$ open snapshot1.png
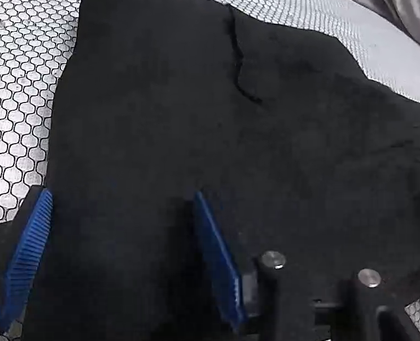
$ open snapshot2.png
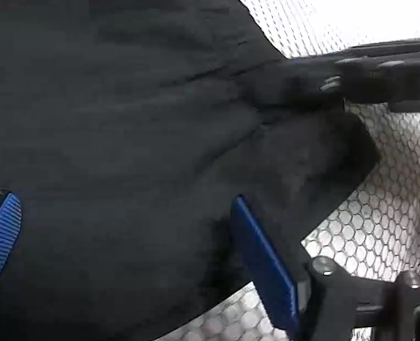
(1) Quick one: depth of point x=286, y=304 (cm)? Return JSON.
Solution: {"answer_cm": 7.9}
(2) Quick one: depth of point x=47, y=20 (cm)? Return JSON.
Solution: {"answer_cm": 16.8}
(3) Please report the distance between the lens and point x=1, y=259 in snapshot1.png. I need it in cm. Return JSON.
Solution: {"answer_cm": 7.5}
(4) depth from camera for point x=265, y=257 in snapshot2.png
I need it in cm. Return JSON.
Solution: {"answer_cm": 9.4}
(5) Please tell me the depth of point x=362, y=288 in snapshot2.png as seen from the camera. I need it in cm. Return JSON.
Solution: {"answer_cm": 7.8}
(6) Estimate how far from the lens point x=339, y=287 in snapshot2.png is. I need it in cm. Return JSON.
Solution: {"answer_cm": 7.7}
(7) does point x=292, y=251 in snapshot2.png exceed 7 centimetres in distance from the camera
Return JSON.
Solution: {"answer": true}
